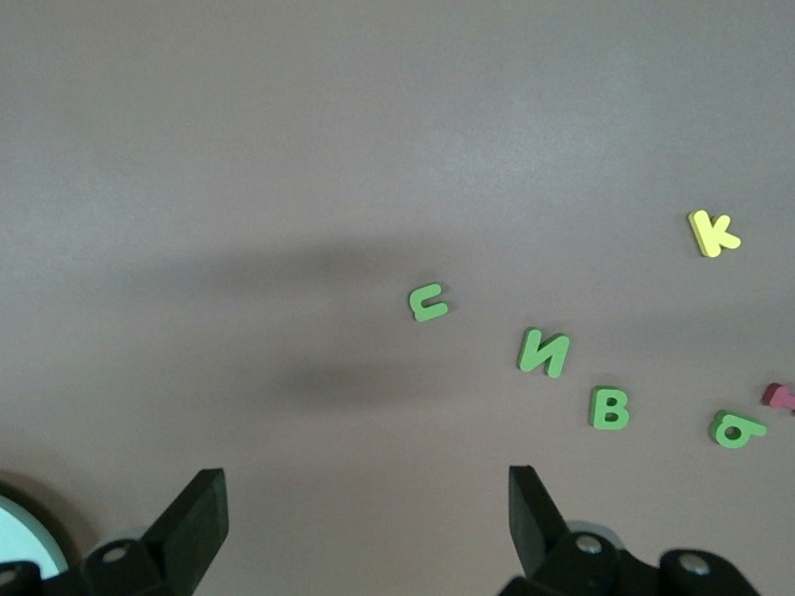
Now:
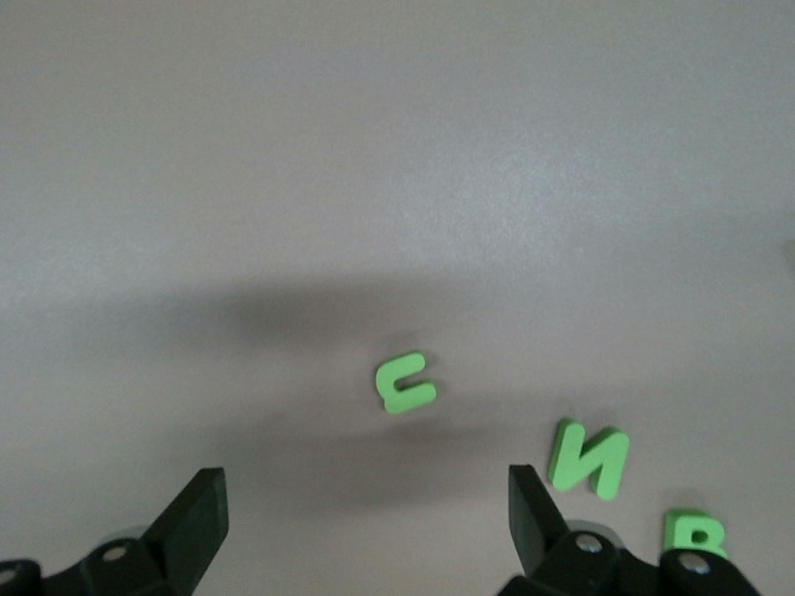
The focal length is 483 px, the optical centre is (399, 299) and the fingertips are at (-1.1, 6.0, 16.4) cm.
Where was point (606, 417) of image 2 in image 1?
[557, 327]
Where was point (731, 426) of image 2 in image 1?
[637, 333]
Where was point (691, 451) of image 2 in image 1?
[610, 349]
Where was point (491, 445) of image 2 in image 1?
[482, 343]
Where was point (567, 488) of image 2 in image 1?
[529, 370]
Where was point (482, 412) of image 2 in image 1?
[477, 322]
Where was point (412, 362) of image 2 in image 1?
[433, 289]
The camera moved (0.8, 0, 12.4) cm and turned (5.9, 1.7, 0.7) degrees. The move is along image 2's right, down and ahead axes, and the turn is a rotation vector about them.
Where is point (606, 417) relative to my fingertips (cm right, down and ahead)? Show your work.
Match in image 1: (557, 327)
Lens distortion: small
Corrected for the turn = (557, 327) rotated by (-5.9, -1.7, -0.7) degrees = (544, 375)
Disparity in x = 544 - 606 = -62 px
Pixels from centre = 544 - 399 = 145 px
Depth = (focal length × move right - pixels from centre × move ahead) / disparity = (483 × 0.8 - 145 × 12.4) / (-62) = (386.4 - 1798) / (-62) = -1411.6 / (-62) = 22.8 cm
Right of the camera = (x - centre x) × depth / focal length = (606 - 399) × 22.8 / 483 = 9.8 cm
Down from the camera = (y - centre y) × depth / focal length = (417 - 299) × 22.8 / 483 = 5.6 cm
From the fingertips = (right, down, depth) - fingertips = (9.8, 5.6, 22.8) - (-1.1, 6.0, 16.4) = (10.9, -0.4, 6.4) cm
Between the fingers? no
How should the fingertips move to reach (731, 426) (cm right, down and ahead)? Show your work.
Match in image 1: (637, 333)
Lens distortion: small
Corrected for the turn = (637, 333) rotated by (-5.9, -1.7, -0.7) degrees = (623, 380)
Disparity in x = 623 - 731 = -108 px
Pixels from centre = 623 - 399 = 224 px
Depth = (focal length × move right - pixels from centre × move ahead) / disparity = (483 × 0.8 - 224 × 12.4) / (-108) = (386.4 - 2777.6) / (-108) = -2391.2 / (-108) = 22.1 cm
Right of the camera ≈ 15.4 cm
Down from the camera ≈ 5.9 cm
From the fingertips = (right, down, depth) - fingertips = (15.4, 5.9, 22.1) - (-1.1, 6.0, 16.4) = (16.5, -0.1, 5.7) cm
Between the fingers? no
